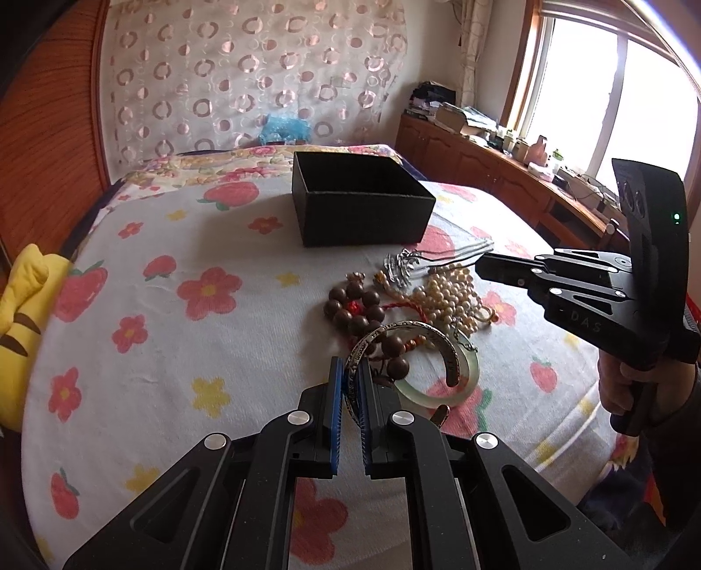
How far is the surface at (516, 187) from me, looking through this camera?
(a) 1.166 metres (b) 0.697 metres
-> a
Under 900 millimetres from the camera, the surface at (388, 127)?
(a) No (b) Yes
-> a
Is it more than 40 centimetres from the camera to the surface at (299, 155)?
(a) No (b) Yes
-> a
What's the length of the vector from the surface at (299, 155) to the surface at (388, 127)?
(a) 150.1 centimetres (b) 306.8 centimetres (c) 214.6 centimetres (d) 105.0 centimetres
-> c
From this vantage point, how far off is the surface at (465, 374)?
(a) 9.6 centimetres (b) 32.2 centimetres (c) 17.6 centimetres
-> c
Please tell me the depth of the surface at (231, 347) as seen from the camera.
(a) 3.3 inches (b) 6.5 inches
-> b
